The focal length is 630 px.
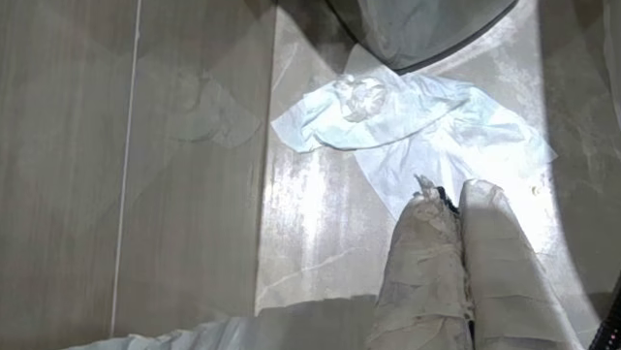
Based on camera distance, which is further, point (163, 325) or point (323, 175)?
point (323, 175)

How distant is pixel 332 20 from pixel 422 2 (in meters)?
0.19

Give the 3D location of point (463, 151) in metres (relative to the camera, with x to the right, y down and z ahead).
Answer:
(0.152, -0.023, 0.619)

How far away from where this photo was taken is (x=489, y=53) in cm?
64.5

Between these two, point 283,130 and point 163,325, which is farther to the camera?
point 283,130

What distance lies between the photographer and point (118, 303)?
1.259ft

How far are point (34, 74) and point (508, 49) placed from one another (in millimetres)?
475

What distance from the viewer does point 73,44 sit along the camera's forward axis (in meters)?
0.33

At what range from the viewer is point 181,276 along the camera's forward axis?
46.6 cm

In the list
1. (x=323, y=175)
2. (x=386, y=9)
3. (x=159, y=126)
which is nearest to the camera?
(x=159, y=126)

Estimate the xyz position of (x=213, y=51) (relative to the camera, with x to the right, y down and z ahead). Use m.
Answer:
(-0.072, -0.093, 0.512)

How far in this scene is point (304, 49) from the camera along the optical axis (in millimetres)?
671

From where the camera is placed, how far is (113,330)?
0.38 metres

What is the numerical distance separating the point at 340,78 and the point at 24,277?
41.1 cm

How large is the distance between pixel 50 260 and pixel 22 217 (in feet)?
0.10

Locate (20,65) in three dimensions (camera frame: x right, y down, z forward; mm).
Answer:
(-124, -46, 299)

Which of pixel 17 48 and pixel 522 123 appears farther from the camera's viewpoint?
pixel 522 123

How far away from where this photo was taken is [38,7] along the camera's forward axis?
30.9 cm

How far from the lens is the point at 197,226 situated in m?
0.49

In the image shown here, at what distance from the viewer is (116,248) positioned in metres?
0.38

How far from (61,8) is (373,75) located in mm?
361

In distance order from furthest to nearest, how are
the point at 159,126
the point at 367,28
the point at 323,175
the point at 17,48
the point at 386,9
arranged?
the point at 323,175 → the point at 367,28 → the point at 386,9 → the point at 159,126 → the point at 17,48

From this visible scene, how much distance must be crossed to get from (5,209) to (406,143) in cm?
41.1
